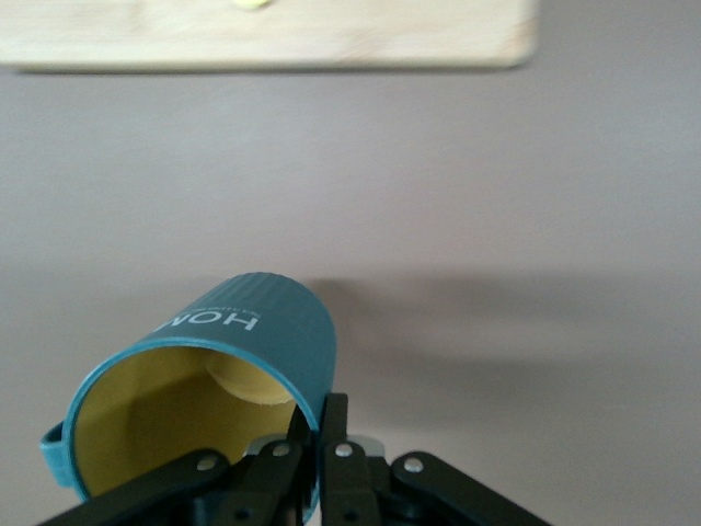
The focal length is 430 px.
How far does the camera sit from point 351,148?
273mm

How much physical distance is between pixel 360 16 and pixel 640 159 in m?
0.195

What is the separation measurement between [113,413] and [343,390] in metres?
0.171

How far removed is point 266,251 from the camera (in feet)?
0.937

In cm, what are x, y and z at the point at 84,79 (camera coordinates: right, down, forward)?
(-17.7, -12.2, 27.7)

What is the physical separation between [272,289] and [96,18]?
223mm

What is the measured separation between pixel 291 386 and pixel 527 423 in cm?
22.8

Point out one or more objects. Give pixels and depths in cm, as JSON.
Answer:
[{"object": "cup", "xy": [220, 388], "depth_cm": 20.9}]

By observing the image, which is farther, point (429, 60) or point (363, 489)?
point (429, 60)

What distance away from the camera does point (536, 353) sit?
285 mm

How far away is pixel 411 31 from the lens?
0.257 m

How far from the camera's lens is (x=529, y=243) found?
0.903 feet

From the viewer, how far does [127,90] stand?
27.6 centimetres

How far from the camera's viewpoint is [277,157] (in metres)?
0.277

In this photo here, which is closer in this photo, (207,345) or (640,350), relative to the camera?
(207,345)

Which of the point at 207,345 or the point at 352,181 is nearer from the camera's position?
the point at 207,345

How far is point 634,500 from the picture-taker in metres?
0.296

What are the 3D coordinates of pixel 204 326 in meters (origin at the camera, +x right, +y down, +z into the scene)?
(-0.047, 0.019, 0.133)
